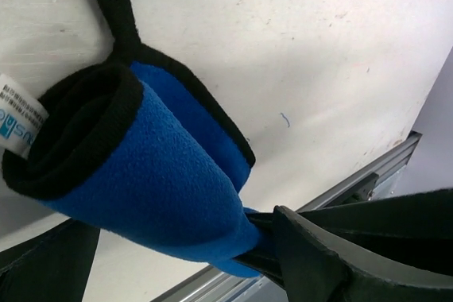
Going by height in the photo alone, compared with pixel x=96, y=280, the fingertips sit higher.
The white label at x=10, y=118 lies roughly 8.2 cm from the fingertips.
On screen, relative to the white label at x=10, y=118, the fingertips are lower.
